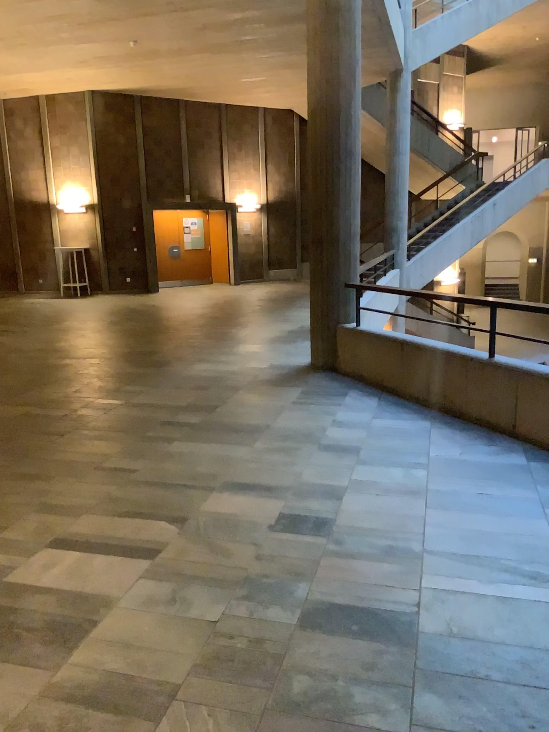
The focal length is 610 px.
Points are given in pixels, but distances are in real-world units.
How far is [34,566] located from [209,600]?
0.88 m

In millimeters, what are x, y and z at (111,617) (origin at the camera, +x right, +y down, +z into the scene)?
(-642, 1030, 2414)

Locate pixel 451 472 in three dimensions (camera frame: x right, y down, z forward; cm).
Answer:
(110, 70, 374)

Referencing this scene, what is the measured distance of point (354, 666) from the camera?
6.92 ft

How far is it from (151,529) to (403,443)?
6.32 feet

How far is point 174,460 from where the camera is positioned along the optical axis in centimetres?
407

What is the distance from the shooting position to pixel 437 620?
2.33 m

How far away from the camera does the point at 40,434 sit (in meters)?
4.62

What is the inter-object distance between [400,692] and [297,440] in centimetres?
248

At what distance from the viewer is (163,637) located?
7.49 ft

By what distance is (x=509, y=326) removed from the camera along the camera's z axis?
15.0 feet

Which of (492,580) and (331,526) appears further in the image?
(331,526)

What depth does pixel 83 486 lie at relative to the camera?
3.69 metres

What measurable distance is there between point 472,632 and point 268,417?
2.82 m

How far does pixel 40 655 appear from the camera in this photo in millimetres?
2207

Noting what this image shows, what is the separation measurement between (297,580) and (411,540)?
25.2 inches

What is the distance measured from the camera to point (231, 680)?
81.0 inches

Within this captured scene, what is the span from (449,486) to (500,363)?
128 centimetres

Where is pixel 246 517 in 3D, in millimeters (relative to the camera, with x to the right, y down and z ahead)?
(-146, 852, 3248)
